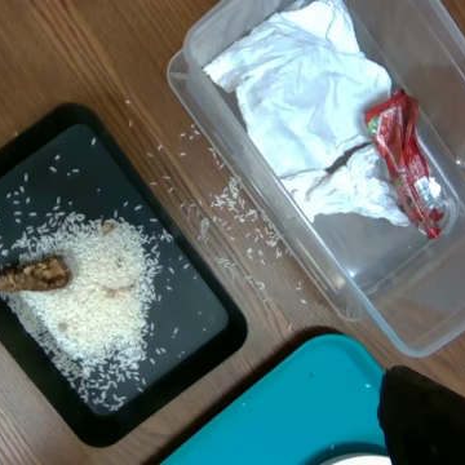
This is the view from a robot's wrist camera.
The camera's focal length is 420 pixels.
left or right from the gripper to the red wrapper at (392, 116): Right
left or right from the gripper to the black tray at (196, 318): Right
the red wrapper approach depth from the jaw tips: 31.9 cm
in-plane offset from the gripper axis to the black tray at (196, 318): Right 1.3 cm and down 18.5 cm
